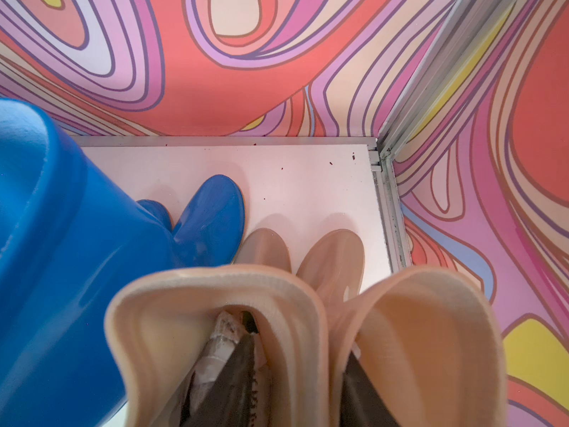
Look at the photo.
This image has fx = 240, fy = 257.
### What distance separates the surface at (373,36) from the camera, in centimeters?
Looks like 29.6 cm.

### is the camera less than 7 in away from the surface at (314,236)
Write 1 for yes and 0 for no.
0

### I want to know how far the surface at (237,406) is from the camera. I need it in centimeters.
6.6 cm or so.

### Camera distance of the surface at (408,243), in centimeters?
Estimated at 41.3 cm.

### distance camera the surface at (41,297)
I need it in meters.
Estimated at 0.094 m.

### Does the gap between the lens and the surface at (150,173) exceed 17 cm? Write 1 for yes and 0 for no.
1

